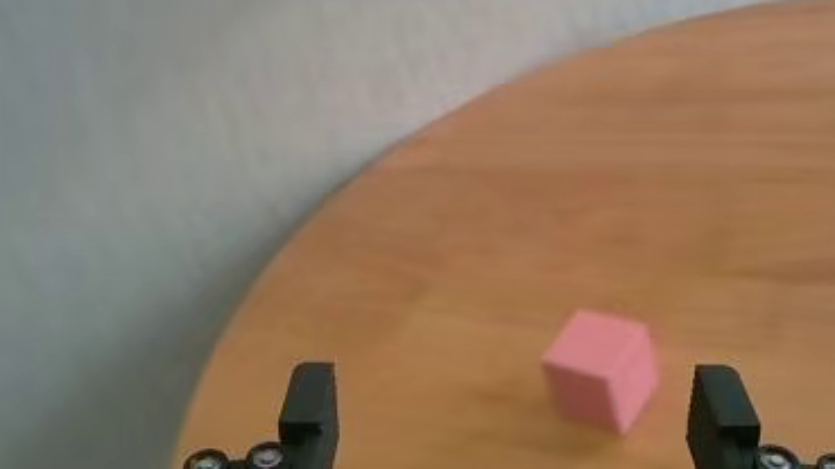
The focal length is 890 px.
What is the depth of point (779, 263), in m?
0.388
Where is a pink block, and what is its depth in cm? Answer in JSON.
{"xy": [600, 370], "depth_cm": 32.0}
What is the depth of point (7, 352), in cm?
49.5
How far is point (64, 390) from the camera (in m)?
0.519
